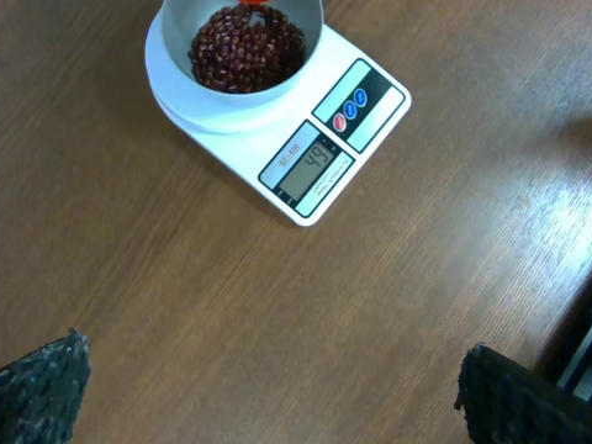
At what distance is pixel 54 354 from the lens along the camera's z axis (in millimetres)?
80

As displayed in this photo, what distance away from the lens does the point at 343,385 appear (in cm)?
33.4

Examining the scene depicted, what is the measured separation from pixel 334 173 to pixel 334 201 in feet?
0.087

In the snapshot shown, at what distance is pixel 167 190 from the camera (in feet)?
1.173

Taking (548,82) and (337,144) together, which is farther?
(548,82)

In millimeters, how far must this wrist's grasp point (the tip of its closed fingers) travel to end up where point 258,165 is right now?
258

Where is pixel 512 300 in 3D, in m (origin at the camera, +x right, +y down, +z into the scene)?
(0.184, 0.067, 0.346)

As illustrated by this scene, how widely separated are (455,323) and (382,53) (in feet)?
0.827

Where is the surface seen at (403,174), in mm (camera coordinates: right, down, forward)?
(96, -42, 361)

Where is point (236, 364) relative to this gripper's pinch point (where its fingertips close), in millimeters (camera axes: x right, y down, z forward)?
(-46, 86, 240)

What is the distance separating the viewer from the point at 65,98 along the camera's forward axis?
1.216ft

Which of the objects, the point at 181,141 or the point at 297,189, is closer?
the point at 297,189

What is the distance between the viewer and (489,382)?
0.293 feet

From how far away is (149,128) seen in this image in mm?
366

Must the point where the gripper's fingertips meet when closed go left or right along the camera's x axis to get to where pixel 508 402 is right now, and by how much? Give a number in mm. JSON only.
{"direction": "right", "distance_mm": 48}

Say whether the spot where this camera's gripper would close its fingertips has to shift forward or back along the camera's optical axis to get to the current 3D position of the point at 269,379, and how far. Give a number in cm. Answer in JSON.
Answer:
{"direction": "forward", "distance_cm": 23.9}

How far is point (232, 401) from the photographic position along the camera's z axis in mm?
331

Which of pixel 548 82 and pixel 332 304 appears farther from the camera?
pixel 548 82

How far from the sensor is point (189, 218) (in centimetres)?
35.4

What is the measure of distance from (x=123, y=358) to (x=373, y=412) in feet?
0.703

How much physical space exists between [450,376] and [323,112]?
24.6cm

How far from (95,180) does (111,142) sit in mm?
38

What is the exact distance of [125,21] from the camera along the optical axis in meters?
0.383

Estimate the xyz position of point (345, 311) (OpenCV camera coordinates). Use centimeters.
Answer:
(4.2, 7.6, 34.3)

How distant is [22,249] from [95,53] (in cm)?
19.7
